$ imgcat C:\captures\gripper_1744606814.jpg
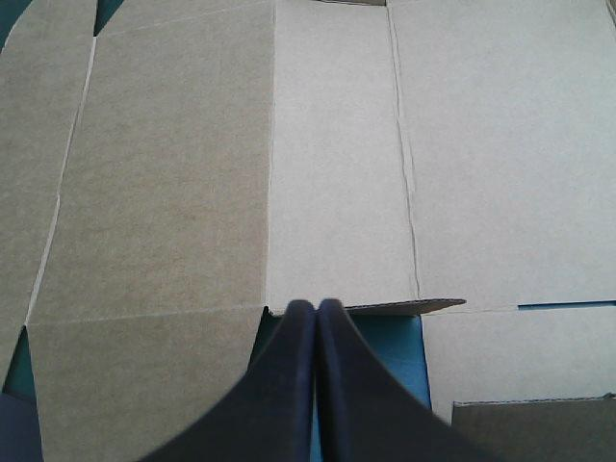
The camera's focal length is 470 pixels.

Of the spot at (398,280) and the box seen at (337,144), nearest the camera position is the spot at (398,280).
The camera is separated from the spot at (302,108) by 387 millimetres.
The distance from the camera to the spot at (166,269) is 336 millimetres.
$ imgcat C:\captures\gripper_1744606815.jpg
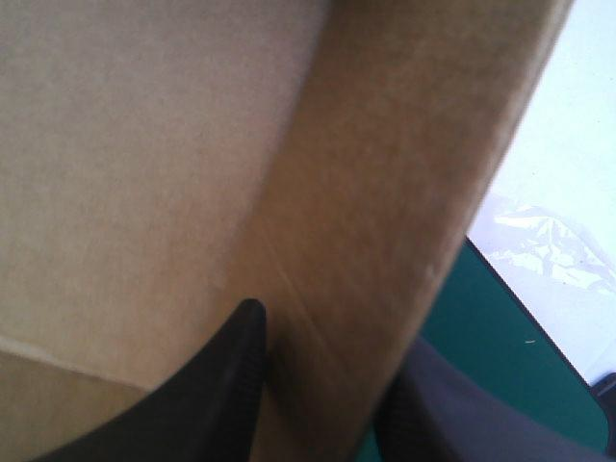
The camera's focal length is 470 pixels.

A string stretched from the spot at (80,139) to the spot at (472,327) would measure 192 millimetres.
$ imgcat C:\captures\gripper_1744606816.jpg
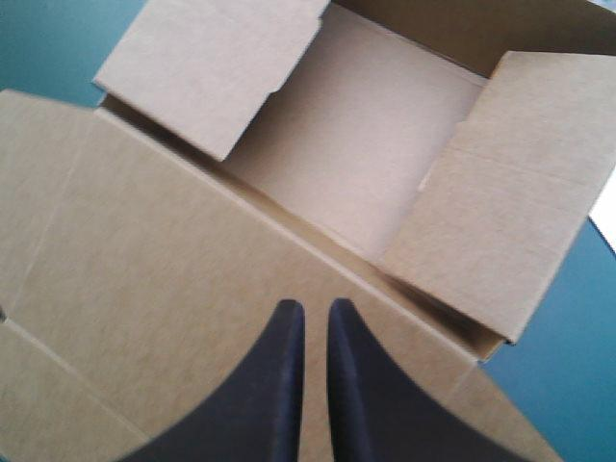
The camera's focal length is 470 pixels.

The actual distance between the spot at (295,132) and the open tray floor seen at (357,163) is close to 57 millimetres.
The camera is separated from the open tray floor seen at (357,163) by 371 millimetres.
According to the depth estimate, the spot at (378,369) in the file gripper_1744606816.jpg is 85 millimetres from the camera.
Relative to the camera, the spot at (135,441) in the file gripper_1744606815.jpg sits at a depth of 63 millimetres.
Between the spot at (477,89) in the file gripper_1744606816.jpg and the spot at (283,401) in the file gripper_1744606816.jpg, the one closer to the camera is the spot at (283,401) in the file gripper_1744606816.jpg.
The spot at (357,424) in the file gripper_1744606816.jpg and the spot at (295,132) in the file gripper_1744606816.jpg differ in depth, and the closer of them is the spot at (357,424) in the file gripper_1744606816.jpg.
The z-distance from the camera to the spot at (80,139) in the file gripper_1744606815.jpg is 171 millimetres.
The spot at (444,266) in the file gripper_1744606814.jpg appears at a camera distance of 319 millimetres.
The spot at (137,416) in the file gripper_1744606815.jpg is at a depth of 71 millimetres.
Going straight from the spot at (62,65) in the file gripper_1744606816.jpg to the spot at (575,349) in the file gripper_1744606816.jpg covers 482 millimetres.
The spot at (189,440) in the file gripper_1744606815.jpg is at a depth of 64 millimetres.
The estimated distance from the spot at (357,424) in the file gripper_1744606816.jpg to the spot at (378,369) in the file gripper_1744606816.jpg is 18 millimetres.
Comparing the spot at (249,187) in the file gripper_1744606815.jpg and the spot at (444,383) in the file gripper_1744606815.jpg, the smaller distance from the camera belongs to the spot at (444,383) in the file gripper_1744606815.jpg.
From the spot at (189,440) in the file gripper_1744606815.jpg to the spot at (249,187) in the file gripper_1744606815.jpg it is 124 millimetres.
